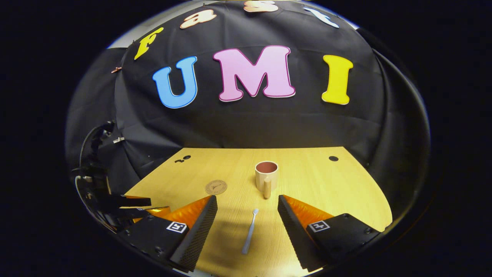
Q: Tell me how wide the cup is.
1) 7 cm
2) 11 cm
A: 1
